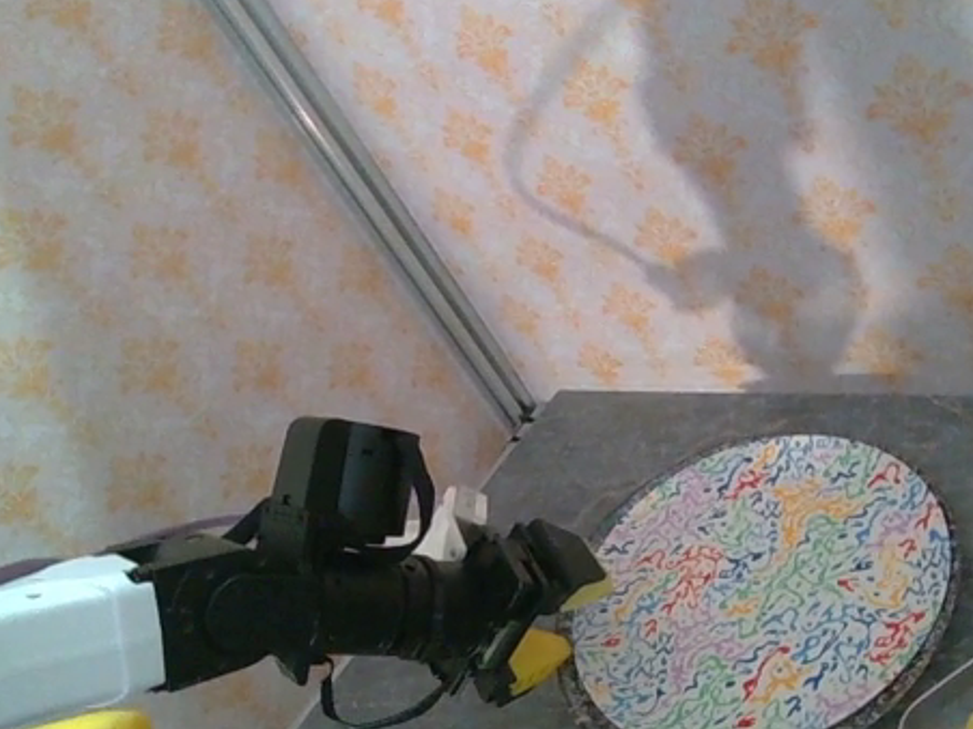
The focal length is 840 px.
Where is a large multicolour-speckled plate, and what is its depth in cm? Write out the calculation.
Pixel: (784, 570)
Endpoints: (568, 701), (946, 512)
Span in the image = √((946 − 568)² + (701 − 512)²) = 423 px
Real span ≈ 26.1 cm
Depth = focal length × real span / span in the image = 840 × 26.1 / 423 = 51.8 cm
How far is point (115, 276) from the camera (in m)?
0.66
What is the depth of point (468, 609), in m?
0.48
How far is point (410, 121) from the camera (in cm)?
72.4
